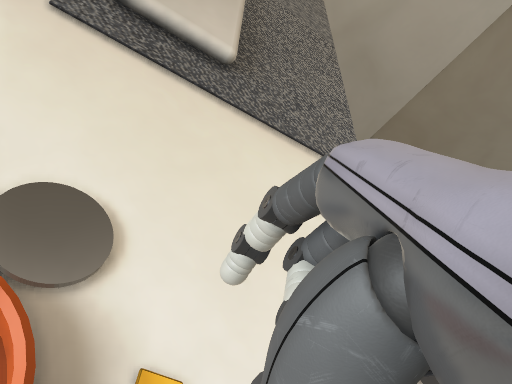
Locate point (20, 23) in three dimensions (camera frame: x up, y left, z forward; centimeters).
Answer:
(13.7, 19.2, 32.3)

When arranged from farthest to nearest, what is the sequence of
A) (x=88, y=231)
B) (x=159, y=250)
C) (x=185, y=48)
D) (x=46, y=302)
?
1. (x=185, y=48)
2. (x=159, y=250)
3. (x=88, y=231)
4. (x=46, y=302)

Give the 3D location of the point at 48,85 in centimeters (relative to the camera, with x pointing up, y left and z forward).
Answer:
(8.0, 15.6, 29.9)

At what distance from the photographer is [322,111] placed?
0.537 meters

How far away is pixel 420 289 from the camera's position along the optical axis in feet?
0.206

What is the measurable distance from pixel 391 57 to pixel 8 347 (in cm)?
188.5

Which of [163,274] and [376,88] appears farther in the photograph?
[376,88]

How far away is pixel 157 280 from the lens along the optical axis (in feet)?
0.823

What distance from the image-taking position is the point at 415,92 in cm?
190.1

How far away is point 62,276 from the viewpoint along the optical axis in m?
0.215

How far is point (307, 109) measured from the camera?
514mm

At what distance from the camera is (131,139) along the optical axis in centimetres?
31.3

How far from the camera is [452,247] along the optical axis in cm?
6.0

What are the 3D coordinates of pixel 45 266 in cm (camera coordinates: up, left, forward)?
(-4.0, 11.3, 21.3)

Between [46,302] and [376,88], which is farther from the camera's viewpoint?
[376,88]

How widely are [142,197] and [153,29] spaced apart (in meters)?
0.226

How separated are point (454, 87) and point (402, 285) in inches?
84.58

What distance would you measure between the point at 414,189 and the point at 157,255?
21.2 centimetres

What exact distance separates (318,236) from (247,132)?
27.1 cm

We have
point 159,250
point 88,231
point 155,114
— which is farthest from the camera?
point 155,114

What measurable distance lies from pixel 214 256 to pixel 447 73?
1.946 metres

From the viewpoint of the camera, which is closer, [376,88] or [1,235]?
[1,235]

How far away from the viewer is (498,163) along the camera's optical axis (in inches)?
88.69
